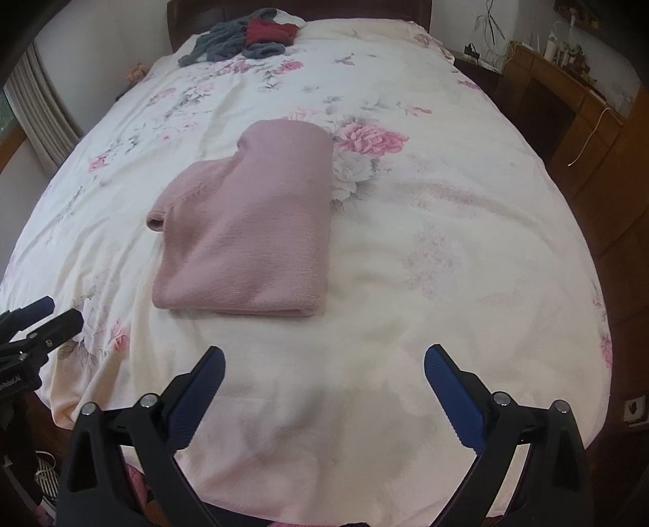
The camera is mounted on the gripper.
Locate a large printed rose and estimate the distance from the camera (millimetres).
(369, 137), 377 millimetres
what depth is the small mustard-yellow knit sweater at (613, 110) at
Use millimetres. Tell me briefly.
I can't spot any small mustard-yellow knit sweater.
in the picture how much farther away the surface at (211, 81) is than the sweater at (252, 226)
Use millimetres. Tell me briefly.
Approximately 386 millimetres.
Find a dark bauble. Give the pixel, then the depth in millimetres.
The camera can't see the dark bauble from here.
